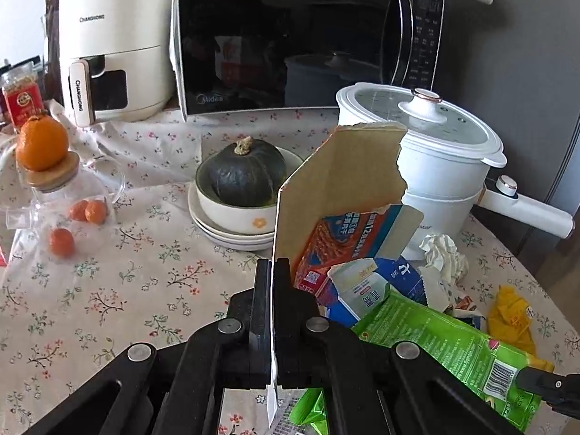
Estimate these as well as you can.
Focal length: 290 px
Would a hand coming straight in from the left edge of the frame pass the green squash's horizontal position before reaching the orange at column 42, row 144's?
no
In a mirrored copy of this image, which would be further right, the green squash or the orange at column 42, row 144?
the orange
